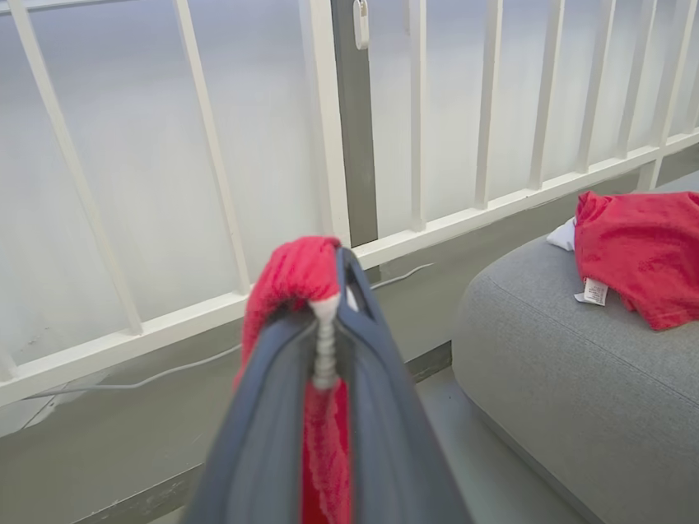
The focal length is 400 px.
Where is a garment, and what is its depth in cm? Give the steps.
Pixel: (665, 255)
Edges: (670, 328), (671, 192)
Size in the image = √((671 − 670)² + (328 − 192)²) = 136 px
True size ≈ 15.5 cm
Depth = focal length × true size ÷ size in the image = 400 × 15.5 ÷ 136 = 45.6 cm
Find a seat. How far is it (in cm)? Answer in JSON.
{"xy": [608, 384], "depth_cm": 43.8}
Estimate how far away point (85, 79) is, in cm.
70.7
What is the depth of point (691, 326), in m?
0.425
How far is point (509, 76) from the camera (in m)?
1.030
